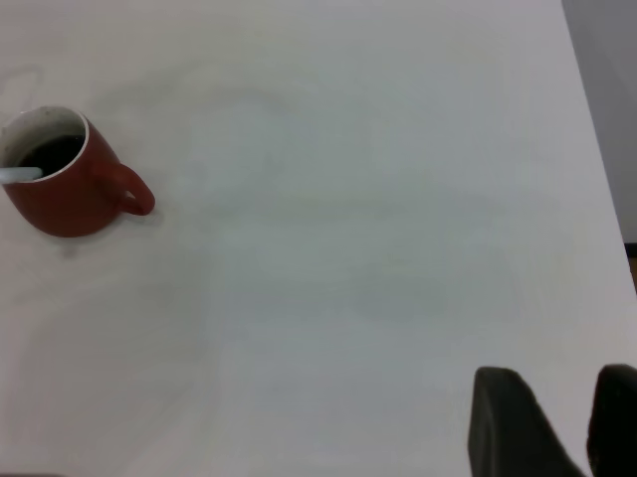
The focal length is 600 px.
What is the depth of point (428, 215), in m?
0.56
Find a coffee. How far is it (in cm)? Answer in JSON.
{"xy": [52, 156], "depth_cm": 55.6}
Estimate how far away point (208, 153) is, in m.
0.60
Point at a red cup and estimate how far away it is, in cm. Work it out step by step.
Location: (76, 201)
Opposite edges: (24, 217), (106, 143)
Size in pixels = √((106 - 24)² + (217 - 143)²) = 110 px
True size ≈ 9.9 cm
Distance from the camera = focal length × true size / size in pixels = 600 × 9.9 / 110 = 54.0 cm
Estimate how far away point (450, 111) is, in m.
0.62
